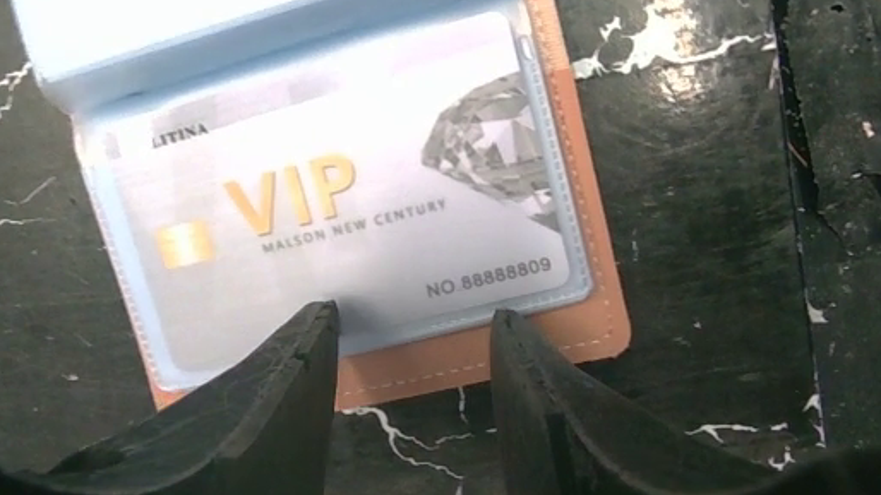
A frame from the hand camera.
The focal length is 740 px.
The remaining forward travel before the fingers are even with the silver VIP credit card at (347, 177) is 2cm.
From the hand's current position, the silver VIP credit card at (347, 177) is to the left.
